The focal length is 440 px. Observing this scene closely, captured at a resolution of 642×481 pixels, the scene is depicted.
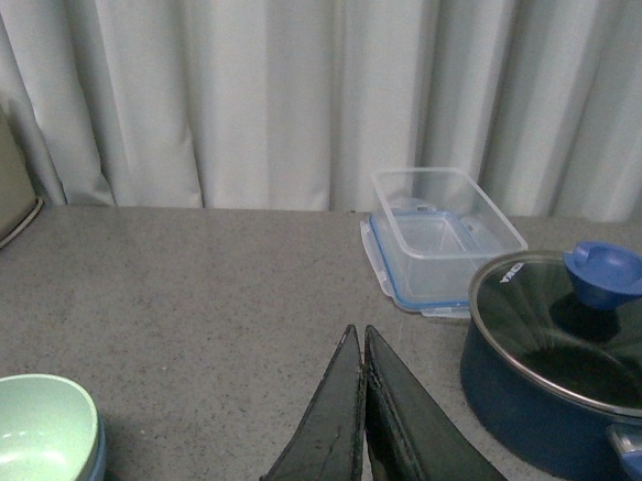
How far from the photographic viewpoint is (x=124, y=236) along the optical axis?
596mm

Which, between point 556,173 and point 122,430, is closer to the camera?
point 122,430

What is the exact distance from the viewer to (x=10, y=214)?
588 mm

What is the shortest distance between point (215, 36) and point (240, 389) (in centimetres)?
40.4

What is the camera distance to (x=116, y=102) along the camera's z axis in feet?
1.822

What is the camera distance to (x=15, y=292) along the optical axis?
49.2cm

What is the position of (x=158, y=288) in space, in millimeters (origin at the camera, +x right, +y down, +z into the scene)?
(-186, 55, 497)

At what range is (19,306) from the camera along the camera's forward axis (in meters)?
0.472

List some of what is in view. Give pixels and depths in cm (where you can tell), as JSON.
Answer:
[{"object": "stacked green bowl", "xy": [22, 449], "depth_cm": 31.2}, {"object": "glass lid", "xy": [569, 359]}]

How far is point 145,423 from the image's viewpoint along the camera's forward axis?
0.350 m

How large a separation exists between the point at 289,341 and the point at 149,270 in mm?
213

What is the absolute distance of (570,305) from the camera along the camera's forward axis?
32.7 centimetres

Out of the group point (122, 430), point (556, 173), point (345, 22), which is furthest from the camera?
point (556, 173)

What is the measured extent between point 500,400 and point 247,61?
45.5 centimetres

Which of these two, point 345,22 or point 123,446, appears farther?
point 345,22

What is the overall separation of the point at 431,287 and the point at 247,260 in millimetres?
227

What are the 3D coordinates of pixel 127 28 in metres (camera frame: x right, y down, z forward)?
(-0.226, -0.248, 0.501)

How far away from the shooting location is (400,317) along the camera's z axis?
46.0 centimetres
